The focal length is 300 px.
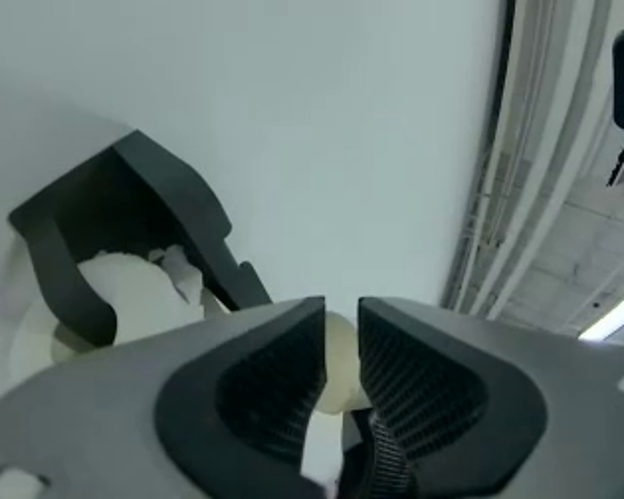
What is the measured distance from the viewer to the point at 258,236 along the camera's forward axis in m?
0.337

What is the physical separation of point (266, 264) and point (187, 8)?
0.282 metres

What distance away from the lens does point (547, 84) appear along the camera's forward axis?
3.549 feet

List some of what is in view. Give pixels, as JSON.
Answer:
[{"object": "pale strip", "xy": [339, 375]}]

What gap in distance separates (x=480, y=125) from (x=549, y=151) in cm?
47.4

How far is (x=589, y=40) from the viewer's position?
0.764m

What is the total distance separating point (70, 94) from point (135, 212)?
0.292 ft

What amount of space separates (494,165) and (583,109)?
0.618 meters

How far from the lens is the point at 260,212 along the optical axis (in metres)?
0.322

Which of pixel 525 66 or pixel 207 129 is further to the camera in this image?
pixel 525 66

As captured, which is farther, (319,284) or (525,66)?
(525,66)

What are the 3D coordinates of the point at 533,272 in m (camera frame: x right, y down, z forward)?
(2.046, 0.331, 2.456)

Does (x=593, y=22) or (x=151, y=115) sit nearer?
(x=151, y=115)

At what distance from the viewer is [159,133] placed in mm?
195

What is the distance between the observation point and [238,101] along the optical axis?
0.231 meters

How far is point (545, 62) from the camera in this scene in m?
1.002

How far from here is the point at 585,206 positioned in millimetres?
1635

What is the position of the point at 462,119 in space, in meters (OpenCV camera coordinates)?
(0.538, -0.439, 0.906)
